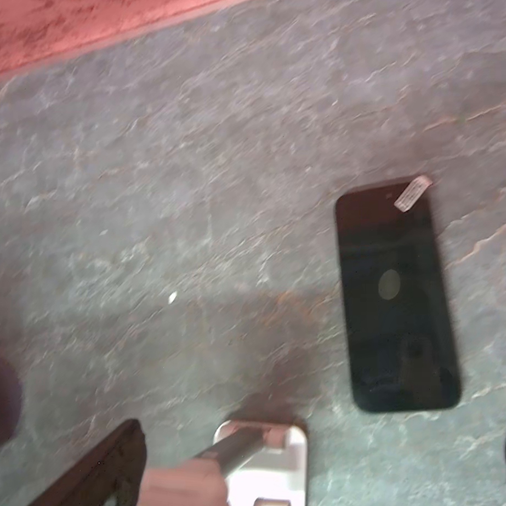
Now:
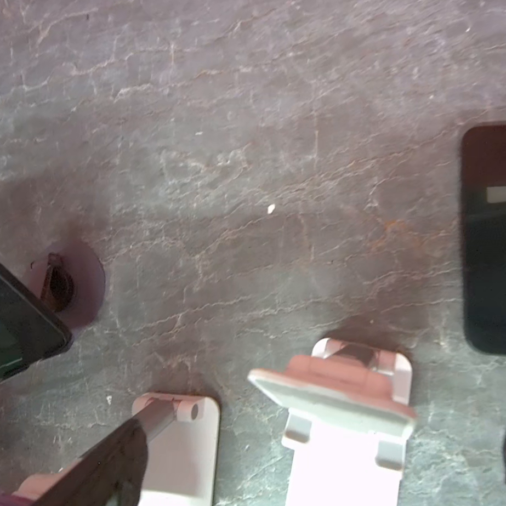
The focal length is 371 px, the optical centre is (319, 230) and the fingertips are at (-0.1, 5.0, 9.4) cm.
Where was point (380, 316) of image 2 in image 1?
[277, 389]
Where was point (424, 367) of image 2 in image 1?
[319, 435]
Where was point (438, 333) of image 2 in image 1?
[331, 399]
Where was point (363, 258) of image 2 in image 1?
[258, 334]
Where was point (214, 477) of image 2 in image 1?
out of view
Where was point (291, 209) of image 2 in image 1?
[191, 295]
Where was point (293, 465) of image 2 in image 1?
out of view
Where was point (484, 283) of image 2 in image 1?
[362, 344]
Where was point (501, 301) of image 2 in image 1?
[379, 359]
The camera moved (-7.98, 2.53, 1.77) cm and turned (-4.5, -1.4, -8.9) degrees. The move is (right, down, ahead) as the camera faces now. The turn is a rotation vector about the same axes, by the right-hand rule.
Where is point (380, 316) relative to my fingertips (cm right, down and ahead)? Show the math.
Match in image 1: (277, 389)
Lens distortion: small
Without the rotation = (277, 389) rotated by (4.5, 1.4, 8.9) degrees = (266, 348)
Shift in x = 266 − 380 = -114 px
Pixels from centre = 266 − 319 = -53 px
Depth = (focal length × move right − pixels from centre × move ahead) ÷ shift = (371 × (-7.98) − (-53) × 1.77) ÷ (-114) = (-2960.58 − (-93.81)) ÷ (-114) = -2866.77 ÷ (-114) = 25.1 cm
Right of the camera ≈ 4.2 cm
Down from the camera ≈ 5.4 cm
Offset = (right, down, depth) − fingertips = (4.2, 5.4, 25.1) − (-0.1, 5.0, 9.4) = (4.3, 0.4, 15.7) cm
Between the fingers? no
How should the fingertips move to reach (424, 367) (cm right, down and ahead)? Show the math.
Match in image 1: (319, 435)
Lens distortion: small
Without the rotation = (319, 435) rotated by (4.5, 1.4, 8.9) degrees = (300, 397)
Shift in x = 300 − 424 = -124 px
Pixels from centre = 300 − 319 = -19 px
Depth = (focal length × move right − pixels from centre × move ahead) ÷ shift = (371 × (-7.98) − (-19) × 1.77) ÷ (-124) = (-2960.58 − (-33.63)) ÷ (-124) = -2926.95 ÷ (-124) = 23.6 cm
Right of the camera ≈ 6.7 cm
Down from the camera ≈ 8.1 cm
Offset = (right, down, depth) − fingertips = (6.7, 8.1, 23.6) − (-0.1, 5.0, 9.4) = (6.8, 3.1, 14.2) cm
Between the fingers? no
